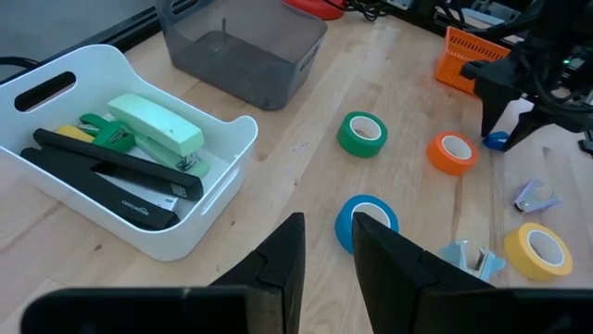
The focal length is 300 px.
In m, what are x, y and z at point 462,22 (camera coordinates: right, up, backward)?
(0.367, 0.329, -0.664)

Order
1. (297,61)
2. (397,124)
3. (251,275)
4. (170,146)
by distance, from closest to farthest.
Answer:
(251,275)
(170,146)
(297,61)
(397,124)

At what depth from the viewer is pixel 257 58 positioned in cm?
46.5

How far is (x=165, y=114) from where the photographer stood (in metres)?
0.29

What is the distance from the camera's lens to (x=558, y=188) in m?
0.44

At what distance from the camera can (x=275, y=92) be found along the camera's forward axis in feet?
1.24

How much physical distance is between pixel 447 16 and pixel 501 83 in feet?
1.34

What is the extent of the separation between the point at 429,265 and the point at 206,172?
0.28 metres

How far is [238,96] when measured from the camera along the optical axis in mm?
403

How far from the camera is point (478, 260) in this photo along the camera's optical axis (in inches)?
13.03

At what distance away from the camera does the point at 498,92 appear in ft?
1.19

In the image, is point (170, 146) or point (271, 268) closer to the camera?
point (271, 268)

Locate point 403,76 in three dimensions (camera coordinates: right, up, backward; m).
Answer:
(0.184, 0.164, -0.526)

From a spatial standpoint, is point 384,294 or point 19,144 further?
point 19,144

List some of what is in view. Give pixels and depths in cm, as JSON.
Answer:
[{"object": "mint-green stapler", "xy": [156, 125], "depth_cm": 27.8}, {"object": "long black stapler", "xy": [117, 167], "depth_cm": 26.9}, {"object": "orange tape roll", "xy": [452, 152], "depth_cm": 41.5}]

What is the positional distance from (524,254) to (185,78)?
0.46 meters

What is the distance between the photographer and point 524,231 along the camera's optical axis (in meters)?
0.34

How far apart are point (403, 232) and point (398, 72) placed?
319 millimetres
